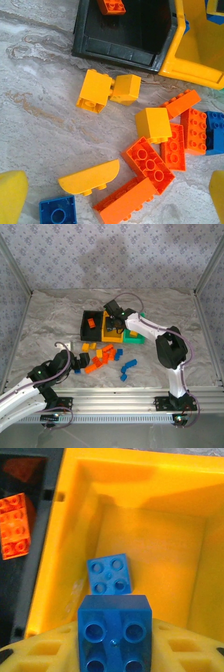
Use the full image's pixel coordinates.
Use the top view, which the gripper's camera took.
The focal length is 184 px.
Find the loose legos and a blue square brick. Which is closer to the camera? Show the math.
Loose legos: pixel (169, 136), depth ≈ 22.7 cm
Blue square brick: pixel (59, 212), depth ≈ 17.6 cm
Compare the depths: 17.6 < 22.7
Answer: blue square brick
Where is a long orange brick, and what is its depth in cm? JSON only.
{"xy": [125, 203], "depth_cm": 18.5}
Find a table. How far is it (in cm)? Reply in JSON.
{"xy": [20, 107], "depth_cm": 20.7}
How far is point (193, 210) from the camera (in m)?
0.24
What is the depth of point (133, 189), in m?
0.19
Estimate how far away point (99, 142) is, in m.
0.23
